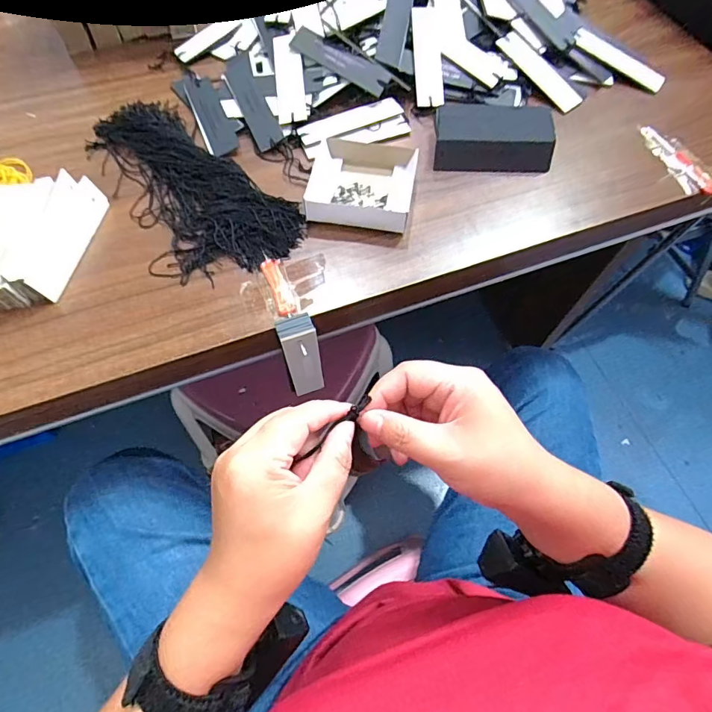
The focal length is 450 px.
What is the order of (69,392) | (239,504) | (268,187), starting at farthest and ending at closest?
1. (268,187)
2. (69,392)
3. (239,504)

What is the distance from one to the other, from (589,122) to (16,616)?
139.3 centimetres

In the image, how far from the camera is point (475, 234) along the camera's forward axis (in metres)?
0.460

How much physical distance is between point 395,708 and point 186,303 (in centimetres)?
35.0

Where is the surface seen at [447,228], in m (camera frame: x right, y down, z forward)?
(0.095, -0.133, 0.465)

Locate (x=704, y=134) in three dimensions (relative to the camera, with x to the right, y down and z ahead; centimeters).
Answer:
(40.1, -25.5, 51.7)

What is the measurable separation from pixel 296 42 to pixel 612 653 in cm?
63.5

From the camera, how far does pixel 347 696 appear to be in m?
0.221

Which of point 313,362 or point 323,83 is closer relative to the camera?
point 313,362

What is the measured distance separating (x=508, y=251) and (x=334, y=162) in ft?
0.698

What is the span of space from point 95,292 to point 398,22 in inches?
18.64

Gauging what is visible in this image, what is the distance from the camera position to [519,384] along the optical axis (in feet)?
1.850

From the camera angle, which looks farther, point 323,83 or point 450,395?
point 323,83

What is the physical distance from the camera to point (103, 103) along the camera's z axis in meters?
0.551

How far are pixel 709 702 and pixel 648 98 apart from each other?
0.623 m

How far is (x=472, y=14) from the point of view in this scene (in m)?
0.558

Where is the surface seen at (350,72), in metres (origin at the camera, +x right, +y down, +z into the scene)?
(-0.007, -0.332, 0.526)

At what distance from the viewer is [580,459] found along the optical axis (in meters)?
0.527

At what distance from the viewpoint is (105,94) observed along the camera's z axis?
0.561 metres

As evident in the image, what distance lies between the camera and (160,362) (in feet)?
1.298

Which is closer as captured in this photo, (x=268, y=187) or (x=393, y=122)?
(x=268, y=187)

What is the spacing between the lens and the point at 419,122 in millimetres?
533

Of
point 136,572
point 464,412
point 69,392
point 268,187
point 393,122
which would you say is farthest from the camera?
point 393,122
